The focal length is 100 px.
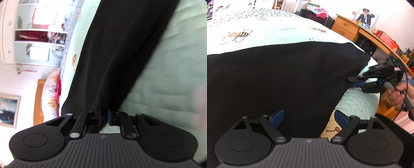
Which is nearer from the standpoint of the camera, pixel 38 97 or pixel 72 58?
pixel 72 58

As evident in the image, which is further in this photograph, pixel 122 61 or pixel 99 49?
pixel 99 49

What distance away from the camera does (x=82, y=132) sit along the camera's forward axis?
62mm

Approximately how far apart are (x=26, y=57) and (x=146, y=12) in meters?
3.045

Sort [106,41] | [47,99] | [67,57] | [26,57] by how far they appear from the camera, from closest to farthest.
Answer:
1. [106,41]
2. [67,57]
3. [47,99]
4. [26,57]

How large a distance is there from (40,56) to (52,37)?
0.619 metres

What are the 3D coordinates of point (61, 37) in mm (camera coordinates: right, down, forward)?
(-1127, -1235, 2130)

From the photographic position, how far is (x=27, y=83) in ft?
5.763

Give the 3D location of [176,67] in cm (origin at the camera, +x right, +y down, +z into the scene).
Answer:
(7.8, -1.9, 8.2)

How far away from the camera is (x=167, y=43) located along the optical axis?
0.292 feet

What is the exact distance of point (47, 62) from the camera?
94.53 inches

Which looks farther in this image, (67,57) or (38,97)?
(38,97)

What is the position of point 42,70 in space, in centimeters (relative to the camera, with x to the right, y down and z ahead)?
(-171.0, -40.0, 225.7)

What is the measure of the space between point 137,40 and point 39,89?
208.6cm

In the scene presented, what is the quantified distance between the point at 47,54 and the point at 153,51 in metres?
2.819

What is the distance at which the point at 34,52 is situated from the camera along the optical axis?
79.64 inches

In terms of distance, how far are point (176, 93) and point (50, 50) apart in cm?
278.6

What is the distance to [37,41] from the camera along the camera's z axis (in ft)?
6.160

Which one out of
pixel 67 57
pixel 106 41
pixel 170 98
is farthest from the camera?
pixel 67 57

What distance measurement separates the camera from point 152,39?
94 mm

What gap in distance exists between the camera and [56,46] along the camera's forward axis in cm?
219.1

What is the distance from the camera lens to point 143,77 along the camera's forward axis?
0.387 ft

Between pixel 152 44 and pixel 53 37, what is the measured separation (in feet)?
8.786
